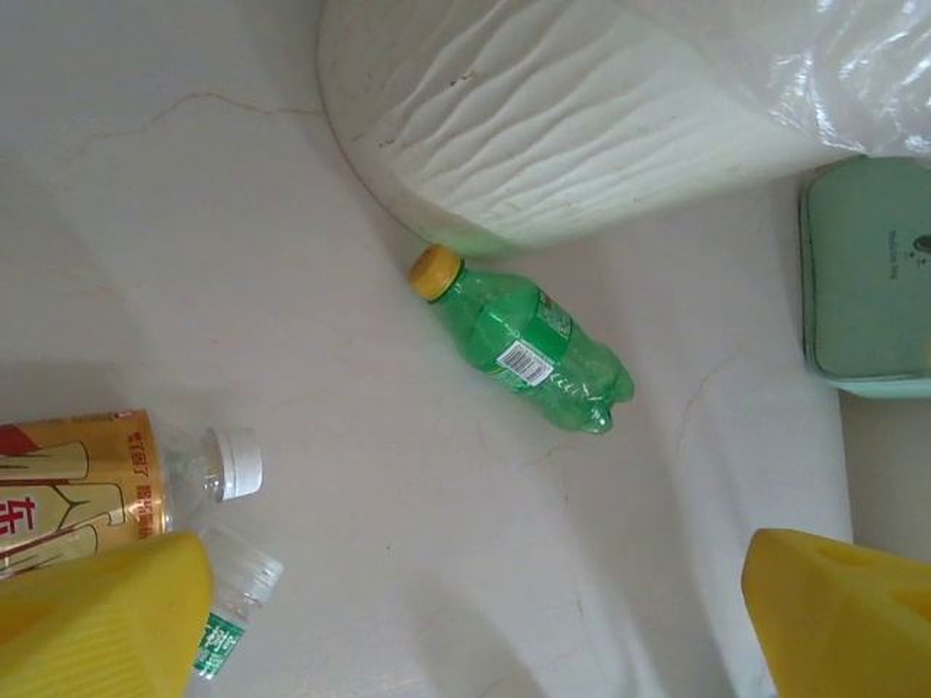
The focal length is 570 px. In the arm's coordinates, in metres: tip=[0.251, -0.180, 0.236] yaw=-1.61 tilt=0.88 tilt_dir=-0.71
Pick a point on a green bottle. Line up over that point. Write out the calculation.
Green bottle: at (509, 327)
Going straight down, the gripper lands at: (213, 503)
Gap right in the image ~ 0.144 m
Gap up in the image ~ 0.091 m
Image right, in the arm's axes = (cos(yaw), sin(yaw)) = (cos(-1.61), sin(-1.61)) = (-0.039, -0.999)
Image up, in the arm's axes = (-sin(yaw), cos(yaw)) = (0.999, -0.039)
Move = gap right * image right + gap up * image up = 0.144 * (-0.039, -0.999) + 0.091 * (0.999, -0.039) = (0.085, -0.147) m
Goal = tip + move = (0.251, -0.180) + (0.085, -0.147) = (0.336, -0.327) m
Length of the move = sqrt(0.085**2 + (-0.147)**2) = 0.170 m
Lined up to begin with (within 0.02 m)? 0.170 >= 0.02, so no
